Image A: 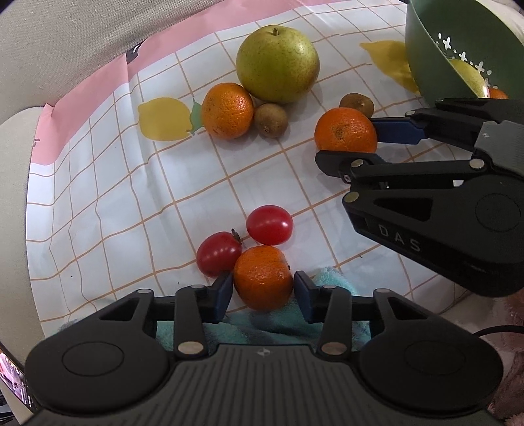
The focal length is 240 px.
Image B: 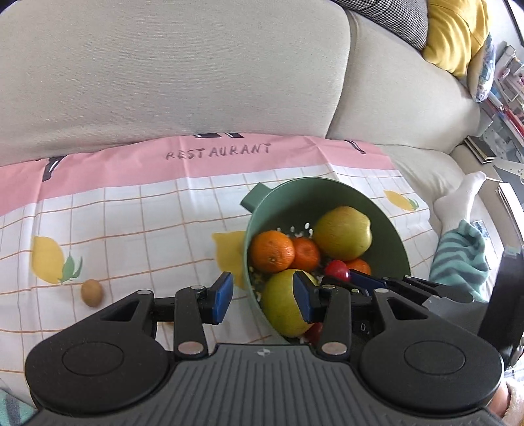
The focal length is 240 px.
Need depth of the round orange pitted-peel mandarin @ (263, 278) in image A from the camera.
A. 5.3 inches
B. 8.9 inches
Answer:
A.
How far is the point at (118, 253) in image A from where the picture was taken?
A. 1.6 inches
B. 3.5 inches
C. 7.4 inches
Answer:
C.
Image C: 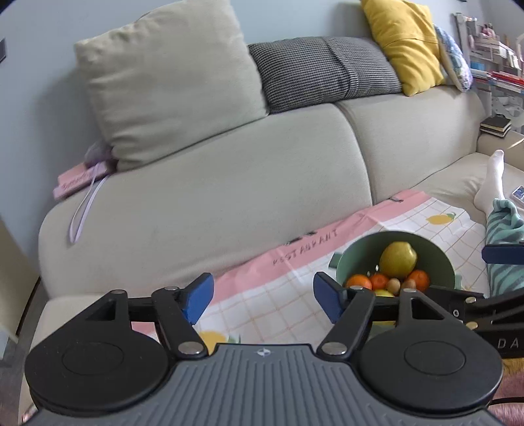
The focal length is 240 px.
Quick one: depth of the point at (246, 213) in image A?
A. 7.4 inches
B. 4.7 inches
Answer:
A.
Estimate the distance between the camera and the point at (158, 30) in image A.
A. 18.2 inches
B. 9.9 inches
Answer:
B.
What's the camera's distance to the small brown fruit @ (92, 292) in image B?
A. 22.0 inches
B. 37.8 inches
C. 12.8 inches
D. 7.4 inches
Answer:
D.
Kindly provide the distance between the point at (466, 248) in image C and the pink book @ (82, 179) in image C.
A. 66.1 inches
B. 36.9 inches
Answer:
B.
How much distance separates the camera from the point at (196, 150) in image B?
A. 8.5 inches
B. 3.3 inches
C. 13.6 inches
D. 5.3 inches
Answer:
C.
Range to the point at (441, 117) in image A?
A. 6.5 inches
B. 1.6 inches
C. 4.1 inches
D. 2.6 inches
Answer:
C.
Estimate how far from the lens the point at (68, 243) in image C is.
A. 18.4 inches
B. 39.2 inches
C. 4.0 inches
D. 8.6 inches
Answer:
A.
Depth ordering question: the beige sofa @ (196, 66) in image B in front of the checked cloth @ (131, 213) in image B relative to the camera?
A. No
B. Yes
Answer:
A.
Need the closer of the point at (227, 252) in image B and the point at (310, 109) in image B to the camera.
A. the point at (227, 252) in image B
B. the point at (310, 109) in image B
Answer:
A.
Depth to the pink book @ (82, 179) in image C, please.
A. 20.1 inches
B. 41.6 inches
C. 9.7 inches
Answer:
A.
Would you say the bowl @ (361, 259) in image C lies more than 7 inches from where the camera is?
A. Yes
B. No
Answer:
A.
